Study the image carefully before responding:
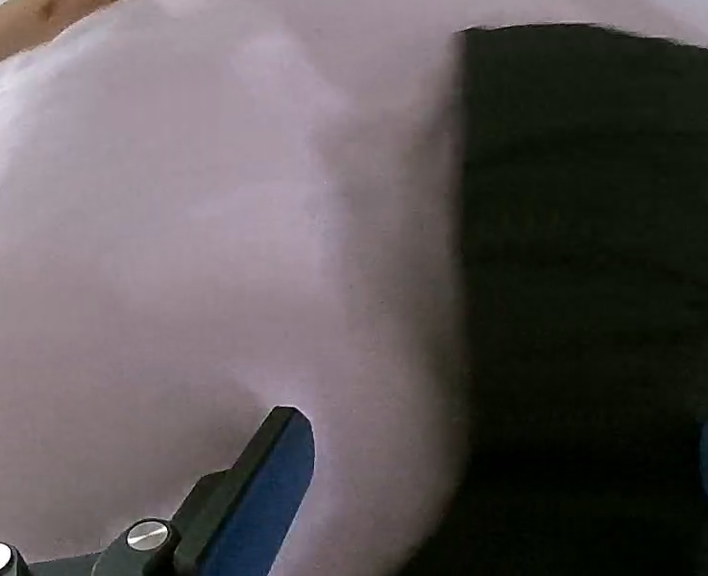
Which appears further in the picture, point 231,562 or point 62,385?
point 62,385

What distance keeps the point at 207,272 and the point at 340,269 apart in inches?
1.49

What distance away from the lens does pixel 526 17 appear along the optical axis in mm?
279

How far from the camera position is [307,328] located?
0.502 ft

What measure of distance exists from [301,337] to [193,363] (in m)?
0.029

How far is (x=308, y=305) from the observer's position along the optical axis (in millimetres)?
157

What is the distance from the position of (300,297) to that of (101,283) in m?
0.055

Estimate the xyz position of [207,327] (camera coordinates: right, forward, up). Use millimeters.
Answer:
(-38, 146, -10)

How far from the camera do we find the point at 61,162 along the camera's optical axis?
0.549 feet

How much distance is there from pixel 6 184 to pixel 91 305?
2.29 inches

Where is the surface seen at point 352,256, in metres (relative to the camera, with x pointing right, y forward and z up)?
(-0.001, 0.171, 0.009)

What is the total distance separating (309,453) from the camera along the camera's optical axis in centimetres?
12.8

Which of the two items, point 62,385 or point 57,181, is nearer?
point 62,385

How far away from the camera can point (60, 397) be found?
0.126 metres

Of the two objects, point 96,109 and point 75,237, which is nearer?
point 75,237

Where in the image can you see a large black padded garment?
[671, 281]

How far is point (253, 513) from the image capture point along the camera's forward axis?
0.096 m

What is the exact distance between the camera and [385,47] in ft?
0.784

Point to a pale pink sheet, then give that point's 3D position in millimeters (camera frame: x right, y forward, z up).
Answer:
[115, 233], at (-68, 155, 14)
